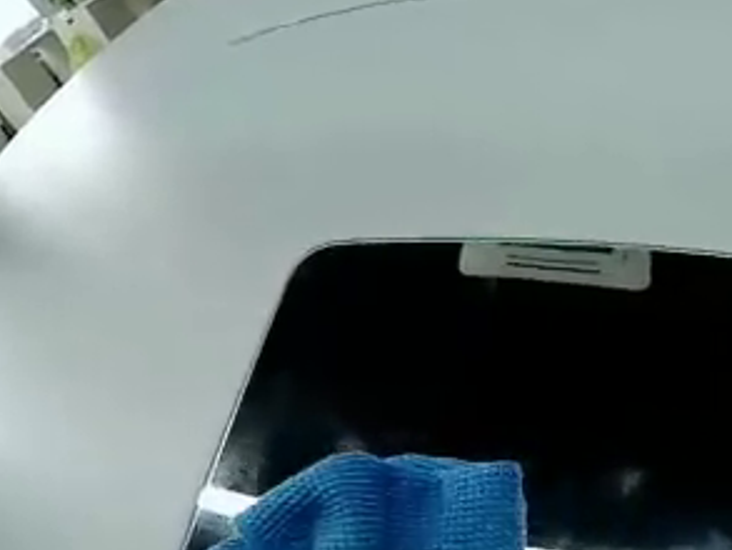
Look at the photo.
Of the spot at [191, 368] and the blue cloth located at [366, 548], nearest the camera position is the blue cloth located at [366, 548].
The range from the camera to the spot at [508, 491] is 10.9 cm.
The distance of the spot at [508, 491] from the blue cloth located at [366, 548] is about 3.5 cm.
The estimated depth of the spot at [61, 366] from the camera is 24.2 cm.
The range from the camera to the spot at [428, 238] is 20.8 cm.
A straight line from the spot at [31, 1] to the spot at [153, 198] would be 554.2 cm long.
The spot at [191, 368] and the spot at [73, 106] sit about 60.2 cm from each other.
